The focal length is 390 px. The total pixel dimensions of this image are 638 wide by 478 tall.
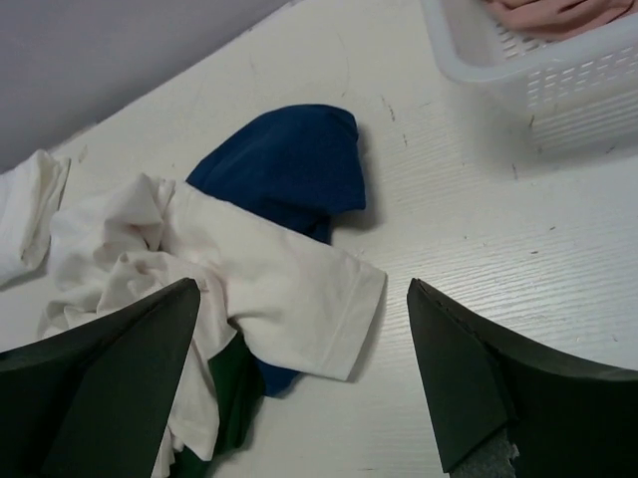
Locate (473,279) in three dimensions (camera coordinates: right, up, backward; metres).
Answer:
(0.119, -0.027, -0.302)

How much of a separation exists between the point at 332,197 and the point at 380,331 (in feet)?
0.398

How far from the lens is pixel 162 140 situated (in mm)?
571

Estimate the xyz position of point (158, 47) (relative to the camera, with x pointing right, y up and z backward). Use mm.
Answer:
(-246, 302, -590)

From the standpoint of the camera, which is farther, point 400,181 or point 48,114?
point 48,114

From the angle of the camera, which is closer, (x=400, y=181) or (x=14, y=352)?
(x=14, y=352)

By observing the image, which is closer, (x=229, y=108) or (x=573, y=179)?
(x=573, y=179)

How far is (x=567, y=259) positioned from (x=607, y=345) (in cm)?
6.1

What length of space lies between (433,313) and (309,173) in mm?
251

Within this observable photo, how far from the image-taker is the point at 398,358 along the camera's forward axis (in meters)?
0.314

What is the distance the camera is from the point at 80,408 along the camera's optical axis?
0.076 metres

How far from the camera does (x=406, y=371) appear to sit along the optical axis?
1.009 feet

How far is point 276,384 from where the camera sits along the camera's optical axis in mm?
347

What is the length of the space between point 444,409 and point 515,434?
0.041 metres

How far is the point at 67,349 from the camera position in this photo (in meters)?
0.079

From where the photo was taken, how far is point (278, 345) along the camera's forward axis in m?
0.338

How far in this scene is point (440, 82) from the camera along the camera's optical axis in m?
0.366

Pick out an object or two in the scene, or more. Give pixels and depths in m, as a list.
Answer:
- navy shirt (289, 168): 0.356 m
- white sleeve (289, 299): 0.332 m
